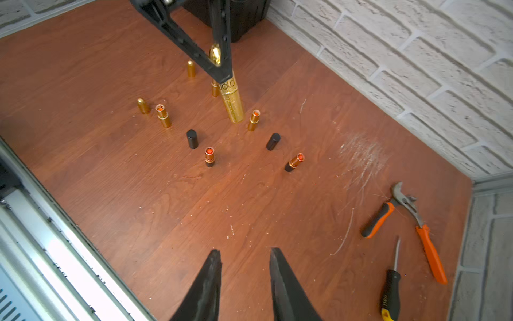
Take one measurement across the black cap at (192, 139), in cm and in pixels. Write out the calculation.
Physical size ≈ 4.2 cm
Edges: (190, 129), (194, 148)
Apparent size = √((194 − 190)² + (148 − 129)²) = 19 px
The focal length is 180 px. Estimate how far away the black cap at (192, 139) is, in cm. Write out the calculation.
Depth = focal length × physical size ÷ apparent size = 180 × 4.2 ÷ 19 = 39.8 cm
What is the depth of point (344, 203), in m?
0.41
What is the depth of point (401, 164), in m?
0.48
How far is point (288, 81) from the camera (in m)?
0.51
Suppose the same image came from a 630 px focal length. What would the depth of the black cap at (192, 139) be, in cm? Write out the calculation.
Depth = focal length × physical size ÷ apparent size = 630 × 4.2 ÷ 19 = 139.3 cm
